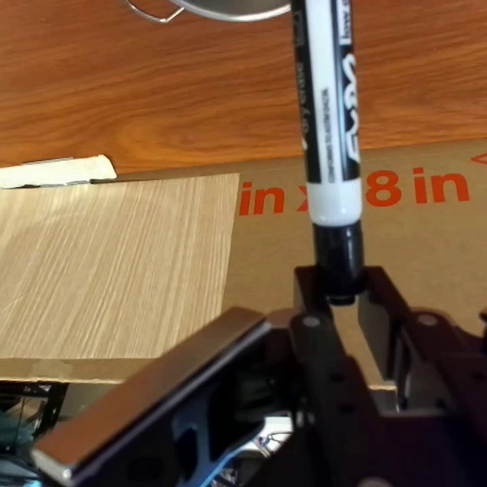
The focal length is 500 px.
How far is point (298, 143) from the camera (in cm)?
35.2
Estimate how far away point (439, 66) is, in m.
0.291
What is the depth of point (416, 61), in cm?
28.9
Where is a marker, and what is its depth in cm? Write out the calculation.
Pixel: (331, 114)
Endpoints: (304, 153), (359, 149)
Size in the image = sqrt((359 - 304)^2 + (153 - 149)^2) = 55 px
Physical size: about 1.6 cm
Distance = focal length * physical size / size in the image = 500 * 1.6 / 55 = 14.5 cm
